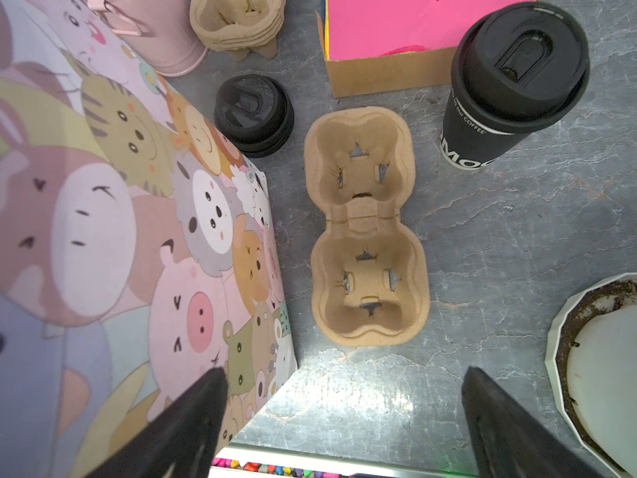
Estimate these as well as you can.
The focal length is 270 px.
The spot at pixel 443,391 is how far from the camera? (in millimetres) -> 253 millimetres
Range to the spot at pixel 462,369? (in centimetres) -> 25.2 centimetres
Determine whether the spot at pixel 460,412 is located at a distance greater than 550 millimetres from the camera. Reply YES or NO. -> NO
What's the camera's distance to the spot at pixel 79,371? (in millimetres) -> 90 millimetres
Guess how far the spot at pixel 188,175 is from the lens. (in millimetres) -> 164 millimetres
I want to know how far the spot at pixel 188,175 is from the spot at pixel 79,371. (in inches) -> 4.1 inches
